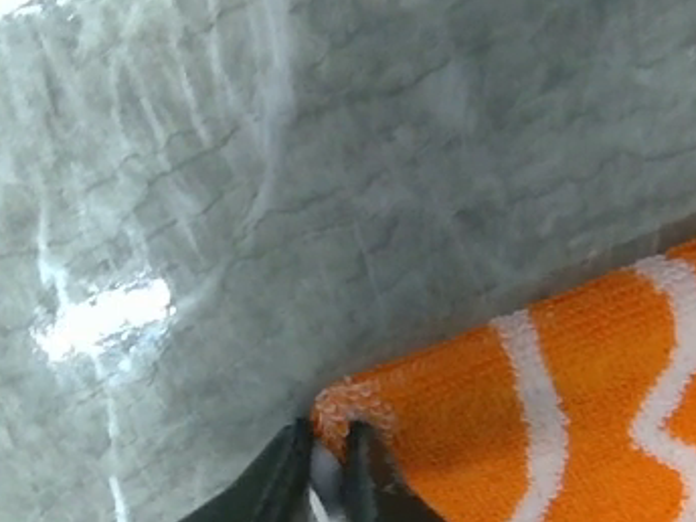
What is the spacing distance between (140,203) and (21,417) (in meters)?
0.049

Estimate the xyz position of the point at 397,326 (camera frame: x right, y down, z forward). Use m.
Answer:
(0.009, 0.012, 0.141)

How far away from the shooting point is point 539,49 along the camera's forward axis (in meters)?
0.123

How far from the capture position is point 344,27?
0.120 m

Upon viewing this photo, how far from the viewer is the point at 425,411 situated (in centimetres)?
14.2

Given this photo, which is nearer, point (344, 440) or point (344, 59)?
point (344, 59)

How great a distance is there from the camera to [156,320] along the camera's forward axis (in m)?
0.137

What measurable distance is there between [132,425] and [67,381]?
0.57 inches

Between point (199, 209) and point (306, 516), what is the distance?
0.199 feet

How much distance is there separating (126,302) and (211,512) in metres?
0.051

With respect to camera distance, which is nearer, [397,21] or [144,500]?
[397,21]

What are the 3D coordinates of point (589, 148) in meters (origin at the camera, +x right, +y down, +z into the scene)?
(0.039, -0.018, 0.130)

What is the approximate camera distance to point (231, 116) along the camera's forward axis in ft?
0.408

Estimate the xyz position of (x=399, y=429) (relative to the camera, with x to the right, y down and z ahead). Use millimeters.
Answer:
(10, 31, 143)

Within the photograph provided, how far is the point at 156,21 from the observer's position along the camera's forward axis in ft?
0.388

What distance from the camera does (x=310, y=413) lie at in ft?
0.483

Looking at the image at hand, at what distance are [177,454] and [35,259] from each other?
4.5 centimetres

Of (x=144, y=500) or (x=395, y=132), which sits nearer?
(x=395, y=132)

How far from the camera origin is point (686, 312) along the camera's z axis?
0.138 metres

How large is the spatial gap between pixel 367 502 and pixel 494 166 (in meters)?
0.059

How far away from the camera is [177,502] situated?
154mm
